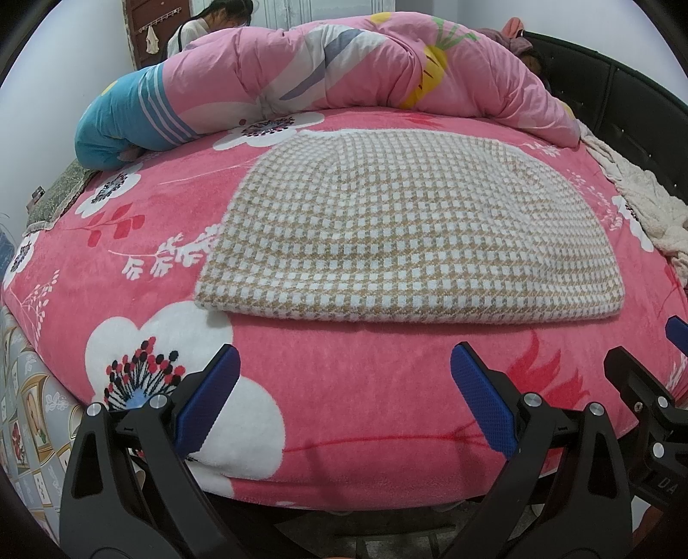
[request] Is the gap between the camera and point (320, 208) smaller than 300 millimetres?
A. No
B. Yes
[reply] B
[request] Give the depth of point (323, 203) relative to the camera.
A. 171 millimetres
B. 246 millimetres
C. 355 millimetres
[reply] B
[request] Point (468, 142): less than 200 millimetres from camera?
A. No
B. Yes
[reply] A
[request] Range to point (460, 89)?
A. 475 millimetres
B. 245 millimetres
[reply] A
[request] distance camera point (287, 162)
A. 162 millimetres
B. 54 millimetres
C. 280 millimetres
D. 94 millimetres
[reply] C
